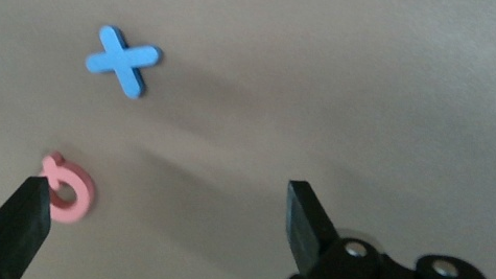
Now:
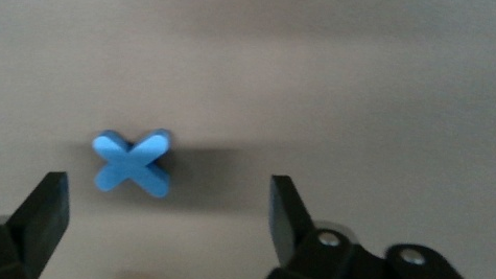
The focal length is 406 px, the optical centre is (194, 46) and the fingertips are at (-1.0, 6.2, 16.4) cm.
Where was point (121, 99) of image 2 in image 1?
[138, 7]
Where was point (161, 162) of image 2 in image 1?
[144, 70]
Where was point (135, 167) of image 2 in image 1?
[123, 64]
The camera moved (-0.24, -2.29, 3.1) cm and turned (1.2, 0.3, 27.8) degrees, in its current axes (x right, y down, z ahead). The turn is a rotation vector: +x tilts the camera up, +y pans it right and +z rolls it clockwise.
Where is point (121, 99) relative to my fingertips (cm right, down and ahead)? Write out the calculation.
Same point in image 1: (138, 7)
Lens distortion: small
Without the rotation = (138, 7) rotated by (-1.2, -0.3, -27.8) degrees = (126, 46)
Disparity in y = 46 - 99 = -53 px
Pixels from centre = 46 - 46 = 0 px
Depth = (focal length · move down - pixels from centre · move ahead) / disparity = (406 · (-2.29) - 0 · 3.1) / (-53) = (-929.74 - 0) / (-53) = -929.74 / (-53) = 17.5 cm
Right of the camera = (x - centre x) · depth / focal length = (121 - 194) · 17.5 / 406 = -3.1 cm
Down from the camera = (y - centre y) · depth / focal length = (99 - 46) · 17.5 / 406 = 2.3 cm
From the fingertips = (right, down, depth) - fingertips = (-3.1, 2.3, 17.5) - (-1.0, 6.2, 16.4) = (-2.1, -3.9, 1.1) cm
Would closing now pinch that exact spot? no
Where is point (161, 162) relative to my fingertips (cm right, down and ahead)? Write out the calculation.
Same point in image 1: (144, 70)
Lens distortion: small
Without the rotation = (144, 70) rotated by (-1.2, -0.3, -27.8) degrees = (161, 99)
Disparity in y = 99 - 162 = -63 px
Pixels from centre = 99 - 46 = 53 px
Depth = (focal length · move down - pixels from centre · move ahead) / disparity = (406 · (-2.29) - 53 · 3.1) / (-63) = (-929.74 - 164.3) / (-63) = -1094.04 / (-63) = 17.4 cm
Right of the camera = (x - centre x) · depth / focal length = (161 - 194) · 17.4 / 406 = -1.4 cm
Down from the camera = (y - centre y) · depth / focal length = (162 - 46) · 17.4 / 406 = 5.0 cm
From the fingertips = (right, down, depth) - fingertips = (-1.4, 5.0, 17.4) - (-1.0, 6.2, 16.4) = (-0.4, -1.2, 1.0) cm
Would closing now pinch that exact spot? maybe
